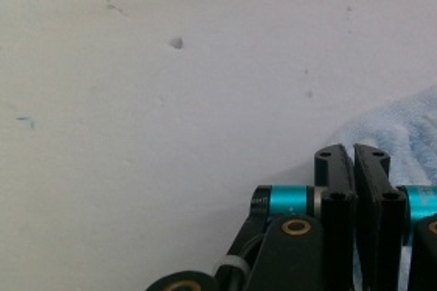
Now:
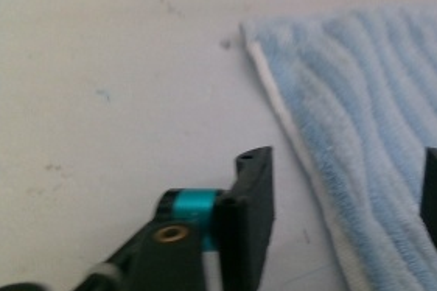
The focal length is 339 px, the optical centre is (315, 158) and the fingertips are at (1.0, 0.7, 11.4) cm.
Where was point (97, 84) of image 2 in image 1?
[18, 109]
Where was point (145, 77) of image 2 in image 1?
[79, 93]
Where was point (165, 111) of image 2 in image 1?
[104, 134]
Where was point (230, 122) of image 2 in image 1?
[184, 139]
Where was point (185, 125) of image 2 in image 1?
[128, 149]
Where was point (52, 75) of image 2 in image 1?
out of view
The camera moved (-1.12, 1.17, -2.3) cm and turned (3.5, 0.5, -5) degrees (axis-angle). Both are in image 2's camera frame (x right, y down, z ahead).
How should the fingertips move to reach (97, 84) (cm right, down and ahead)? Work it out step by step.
In image 1: (18, 109)
Lens distortion: small
With the camera's turn undone = (18, 109) rotated by (-3.5, -0.5, 5) degrees = (20, 104)
Parallax in x = 20 - 97 = -77 px
Pixels from centre = 20 - 315 = -295 px
Depth = (focal length * move right - pixels from centre * move ahead) / parallax = (339 * (-1.12) - (-295) * (-2.3)) / (-77) = (-379.68 - 678.5) / (-77) = -1058.18 / (-77) = 13.7 cm
Right of the camera = (x - centre x) * depth / focal length = (97 - 315) * 13.7 / 339 = -8.8 cm
Down from the camera = (y - centre y) * depth / focal length = (84 - 158) * 13.7 / 339 = -3.0 cm
Offset = (right, down, depth) - fingertips = (-8.8, -3.0, 13.7) - (1.0, 0.7, 11.4) = (-9.8, -3.7, 2.3) cm
Between the fingers? no
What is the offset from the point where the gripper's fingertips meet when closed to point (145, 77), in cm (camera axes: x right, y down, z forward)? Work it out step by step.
In image 1: (79, 93)
Lens distortion: small
With the camera's turn undone = (79, 93) rotated by (-3.5, -0.5, 5) degrees = (83, 94)
Parallax in x = 83 - 145 = -62 px
Pixels from centre = 83 - 315 = -232 px
Depth = (focal length * move right - pixels from centre * move ahead) / parallax = (339 * (-1.12) - (-232) * (-2.3)) / (-62) = (-379.68 - 533.6) / (-62) = -913.28 / (-62) = 14.7 cm
Right of the camera: about -7.5 cm
Down from the camera: about -3.6 cm
Offset = (right, down, depth) - fingertips = (-7.5, -3.6, 14.7) - (1.0, 0.7, 11.4) = (-8.5, -4.3, 3.3) cm
Between the fingers? no
